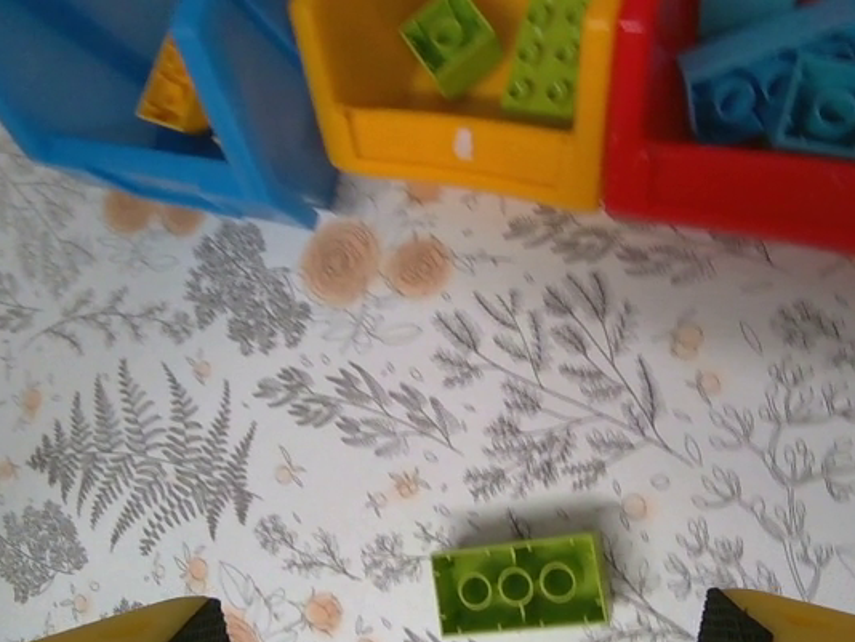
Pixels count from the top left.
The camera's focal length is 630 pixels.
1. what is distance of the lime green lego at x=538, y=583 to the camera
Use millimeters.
Roughly 232 mm.
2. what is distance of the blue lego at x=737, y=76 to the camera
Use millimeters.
Roughly 214 mm.
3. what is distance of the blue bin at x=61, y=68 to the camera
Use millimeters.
Roughly 295 mm.
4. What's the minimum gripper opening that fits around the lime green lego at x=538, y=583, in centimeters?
3.1 cm
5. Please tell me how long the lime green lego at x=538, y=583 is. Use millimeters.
About 64 mm.
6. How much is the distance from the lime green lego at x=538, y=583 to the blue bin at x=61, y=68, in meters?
I get 0.320 m.
